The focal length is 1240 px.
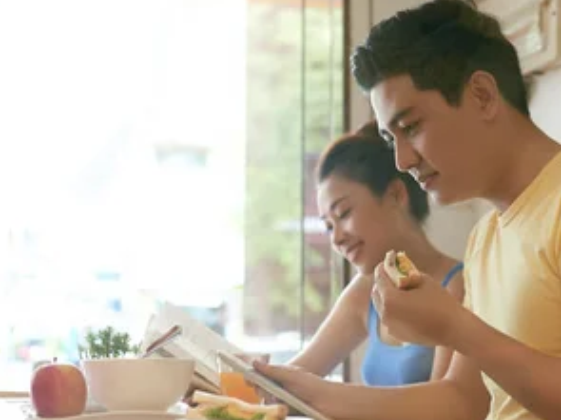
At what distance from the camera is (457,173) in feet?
5.30

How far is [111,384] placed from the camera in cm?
138

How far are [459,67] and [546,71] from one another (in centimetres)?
105

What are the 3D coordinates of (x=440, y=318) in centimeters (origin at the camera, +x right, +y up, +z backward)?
(17, -12, -133)

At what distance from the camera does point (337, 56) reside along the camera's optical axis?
3.16m

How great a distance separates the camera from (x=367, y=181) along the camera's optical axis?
217 centimetres

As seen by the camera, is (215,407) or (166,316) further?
(166,316)

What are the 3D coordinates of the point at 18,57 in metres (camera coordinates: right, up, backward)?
(-0.69, 0.40, -3.29)

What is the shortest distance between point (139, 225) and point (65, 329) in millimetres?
334

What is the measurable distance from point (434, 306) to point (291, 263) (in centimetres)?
190

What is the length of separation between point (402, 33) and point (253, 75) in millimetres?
1661

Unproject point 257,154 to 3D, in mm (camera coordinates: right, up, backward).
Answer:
(-60, 145, -3253)

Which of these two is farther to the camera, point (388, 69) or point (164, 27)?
point (164, 27)

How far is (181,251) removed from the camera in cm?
334

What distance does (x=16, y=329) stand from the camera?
10.6 feet

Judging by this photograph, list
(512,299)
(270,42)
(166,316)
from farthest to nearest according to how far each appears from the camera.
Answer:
(270,42) → (166,316) → (512,299)

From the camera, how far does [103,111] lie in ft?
10.9

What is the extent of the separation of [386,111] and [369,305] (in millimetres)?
677

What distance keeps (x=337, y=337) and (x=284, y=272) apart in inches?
34.2

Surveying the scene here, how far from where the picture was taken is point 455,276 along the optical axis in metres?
1.95

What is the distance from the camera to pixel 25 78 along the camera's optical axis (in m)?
3.29

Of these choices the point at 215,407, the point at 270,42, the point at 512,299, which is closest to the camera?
the point at 215,407

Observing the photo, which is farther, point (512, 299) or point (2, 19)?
point (2, 19)
